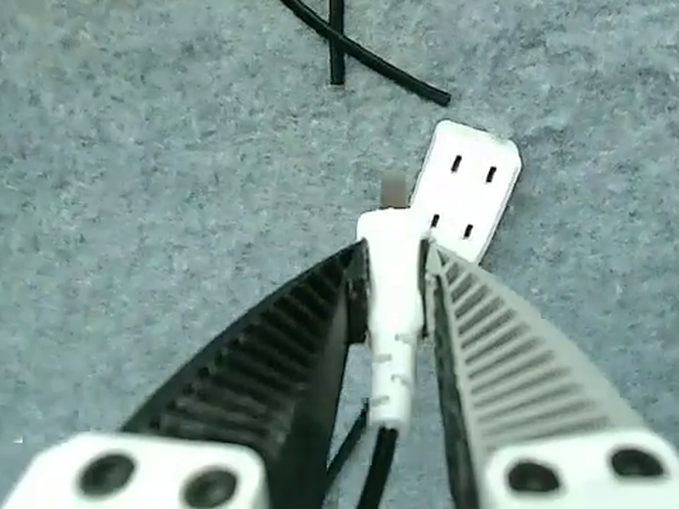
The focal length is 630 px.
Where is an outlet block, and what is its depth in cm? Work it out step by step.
Location: (465, 186)
Edge pixels: (419, 175), (507, 206)
Size in pixels = √((507 - 419)² + (206 - 175)²) = 93 px
Physical size ≈ 3.1 cm
Distance = focal length × physical size / size in pixels = 630 × 3.1 / 93 = 21.0 cm
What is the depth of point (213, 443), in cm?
8.0
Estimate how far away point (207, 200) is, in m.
0.233
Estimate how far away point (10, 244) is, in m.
0.240
